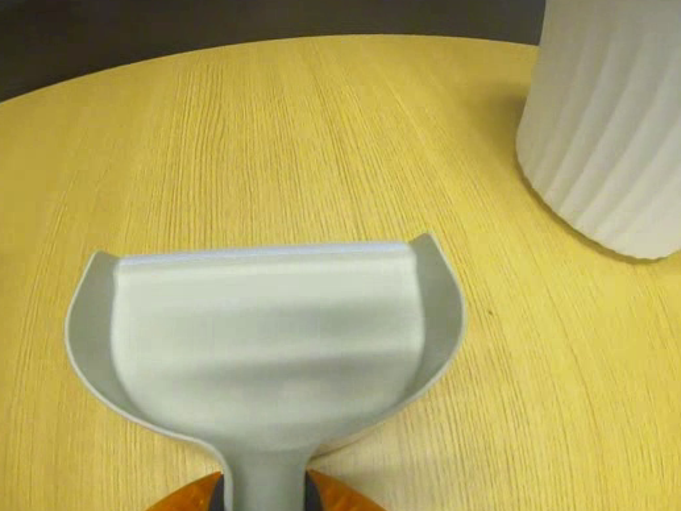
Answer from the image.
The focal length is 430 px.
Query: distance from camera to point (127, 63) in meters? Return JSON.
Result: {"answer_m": 0.400}
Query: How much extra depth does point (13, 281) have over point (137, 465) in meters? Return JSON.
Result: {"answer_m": 0.060}
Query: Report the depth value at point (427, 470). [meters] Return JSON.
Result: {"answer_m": 0.177}
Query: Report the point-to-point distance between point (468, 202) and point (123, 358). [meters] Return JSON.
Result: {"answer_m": 0.242}
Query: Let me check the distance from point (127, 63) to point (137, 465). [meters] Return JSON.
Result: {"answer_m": 0.467}
